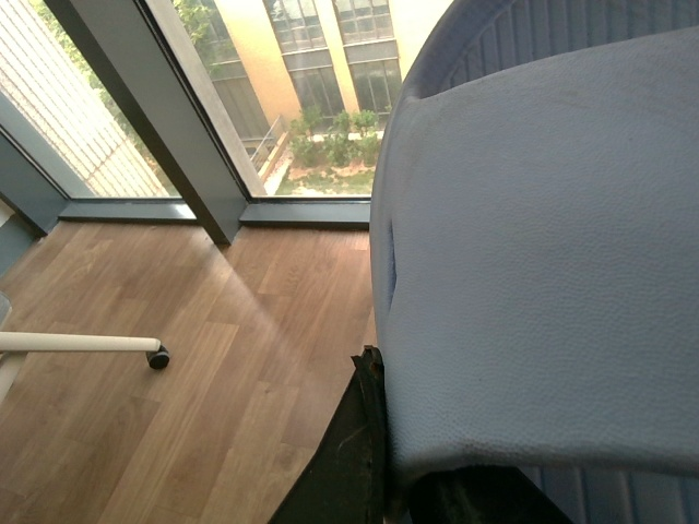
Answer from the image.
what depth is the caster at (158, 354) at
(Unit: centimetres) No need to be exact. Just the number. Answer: 103
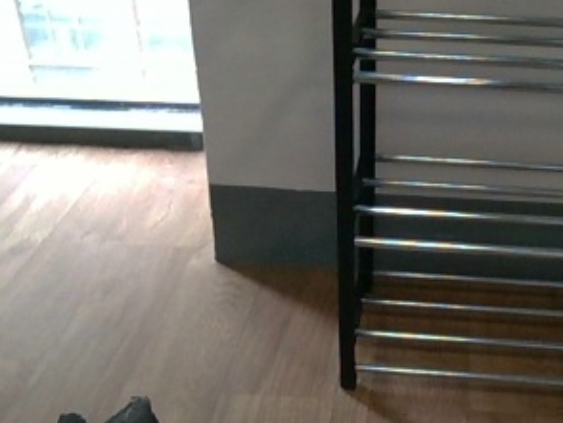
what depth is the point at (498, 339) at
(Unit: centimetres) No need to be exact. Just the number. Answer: 85
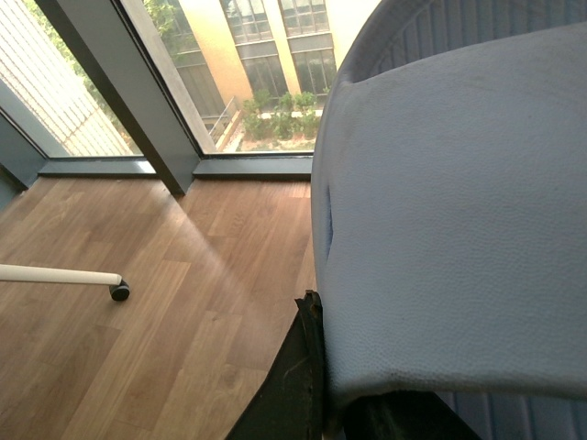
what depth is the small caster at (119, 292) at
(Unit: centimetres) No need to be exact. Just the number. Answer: 104
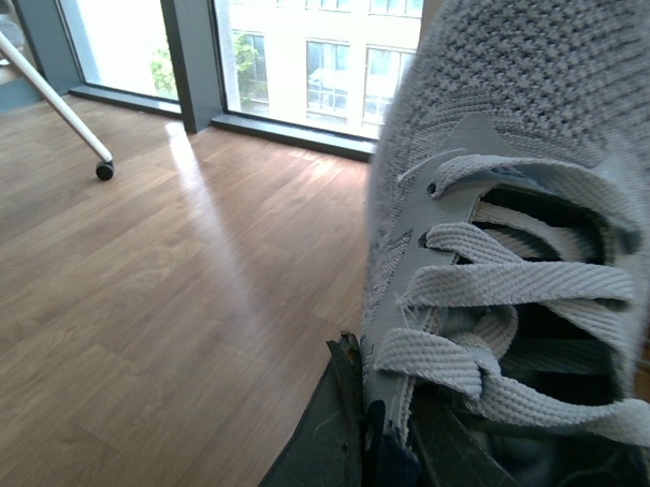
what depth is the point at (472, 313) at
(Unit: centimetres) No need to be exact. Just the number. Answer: 8
